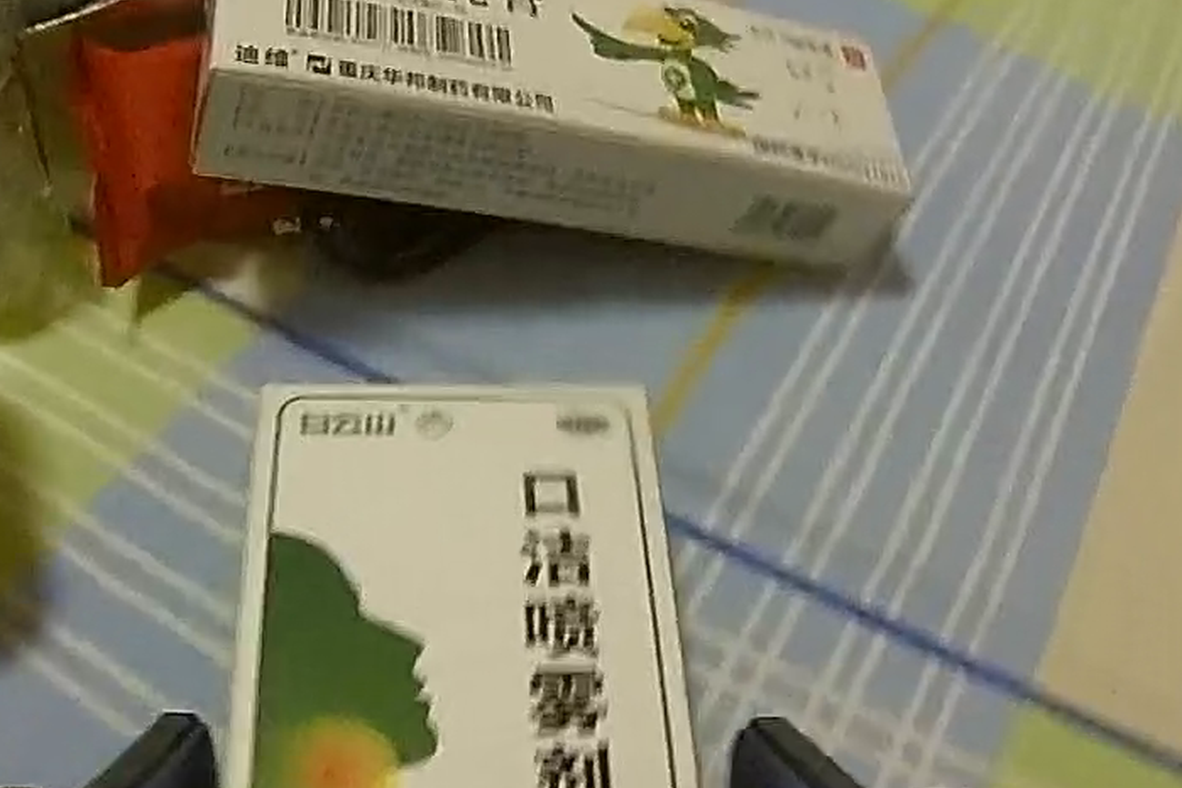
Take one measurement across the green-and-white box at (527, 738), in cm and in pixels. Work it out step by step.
Actual span ≈ 4.9 cm
Endpoints: (225, 738), (692, 738)
Span in the image = 692 − 225 = 467 px
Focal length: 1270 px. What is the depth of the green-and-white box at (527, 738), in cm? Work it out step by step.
Depth = focal length × actual span ÷ span in the image = 1270 × 4.9 ÷ 467 = 13.3 cm
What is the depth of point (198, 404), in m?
0.210
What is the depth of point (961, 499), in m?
0.202
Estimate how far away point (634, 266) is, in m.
0.232
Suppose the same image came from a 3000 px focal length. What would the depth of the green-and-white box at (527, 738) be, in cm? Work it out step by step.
Depth = focal length × actual span ÷ span in the image = 3000 × 4.9 ÷ 467 = 31.5 cm
